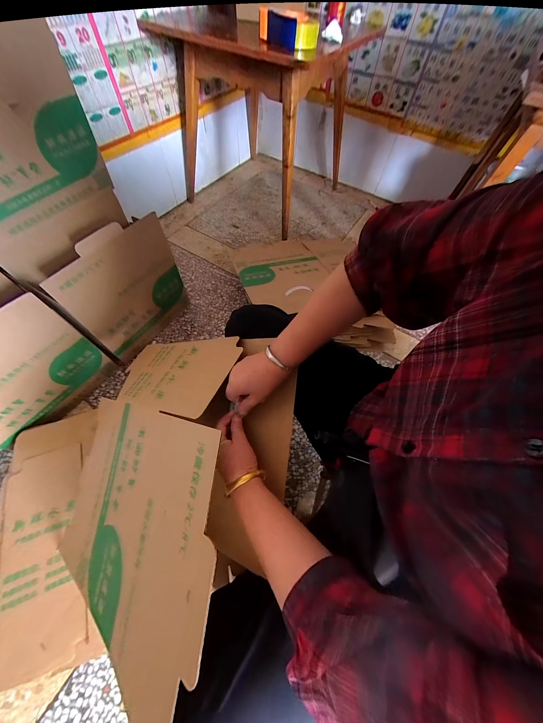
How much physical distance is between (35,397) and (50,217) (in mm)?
525

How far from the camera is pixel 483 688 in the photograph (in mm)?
143

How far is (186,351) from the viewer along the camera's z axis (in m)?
0.534

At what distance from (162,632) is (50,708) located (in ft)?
2.127

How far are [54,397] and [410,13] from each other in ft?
5.687

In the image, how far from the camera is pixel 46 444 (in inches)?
27.35

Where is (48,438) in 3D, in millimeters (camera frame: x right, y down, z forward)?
(-658, 227, 702)

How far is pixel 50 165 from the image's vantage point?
2.029 ft

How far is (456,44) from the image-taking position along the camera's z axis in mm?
883

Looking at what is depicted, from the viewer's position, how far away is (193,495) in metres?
0.306

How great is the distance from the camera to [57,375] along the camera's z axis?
74.2 centimetres

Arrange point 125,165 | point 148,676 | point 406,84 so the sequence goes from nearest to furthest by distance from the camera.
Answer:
1. point 148,676
2. point 406,84
3. point 125,165

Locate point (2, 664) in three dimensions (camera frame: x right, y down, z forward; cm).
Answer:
(-54.8, 61.9, 48.6)

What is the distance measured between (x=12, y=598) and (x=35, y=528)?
129mm

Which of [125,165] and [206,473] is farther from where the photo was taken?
[125,165]

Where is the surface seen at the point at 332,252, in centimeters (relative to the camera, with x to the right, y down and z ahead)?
(29.7, -53.2, 115.8)

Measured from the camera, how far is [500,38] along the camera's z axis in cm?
83.9

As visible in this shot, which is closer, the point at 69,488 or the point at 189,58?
the point at 69,488

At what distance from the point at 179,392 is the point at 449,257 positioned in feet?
1.414

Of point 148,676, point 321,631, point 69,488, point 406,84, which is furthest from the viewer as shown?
point 406,84

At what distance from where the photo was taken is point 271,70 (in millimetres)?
887

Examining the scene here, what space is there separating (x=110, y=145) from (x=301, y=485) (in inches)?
68.68

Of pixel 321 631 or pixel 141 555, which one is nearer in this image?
pixel 321 631
